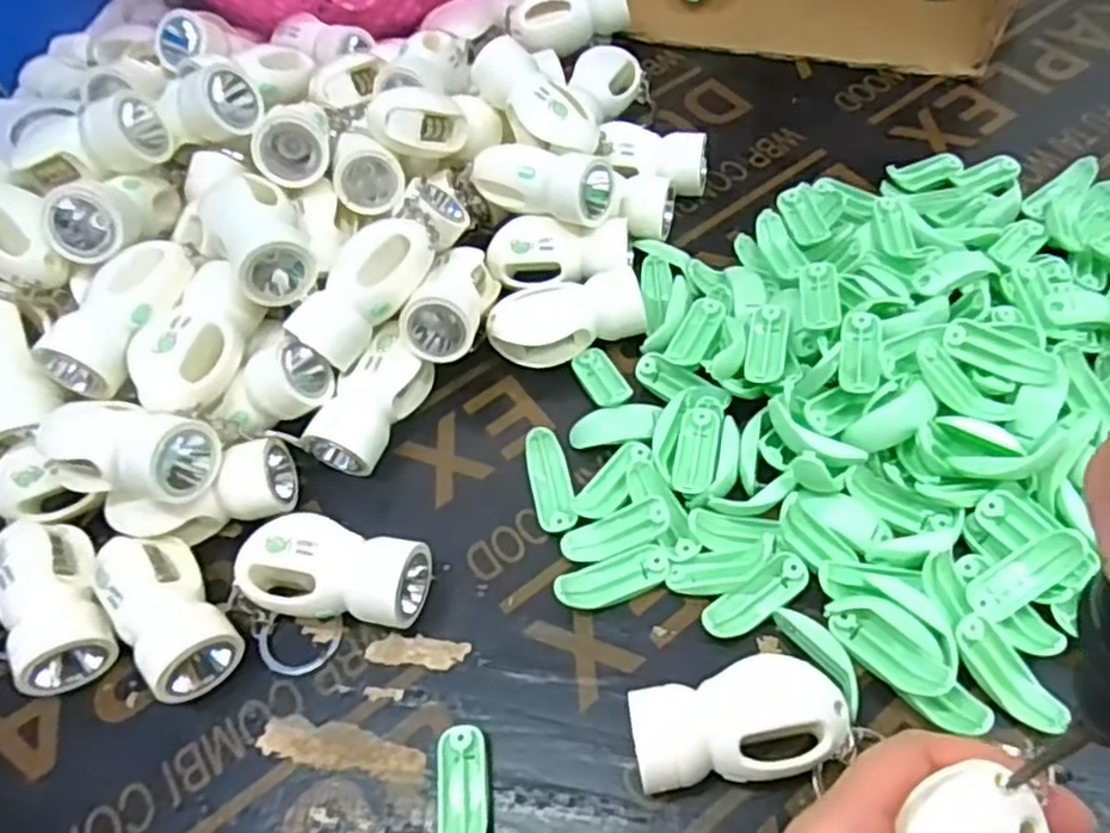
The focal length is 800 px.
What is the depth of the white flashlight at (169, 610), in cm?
28.3
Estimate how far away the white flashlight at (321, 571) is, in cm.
28.9
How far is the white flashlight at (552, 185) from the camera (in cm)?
35.9
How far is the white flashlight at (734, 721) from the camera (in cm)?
25.4
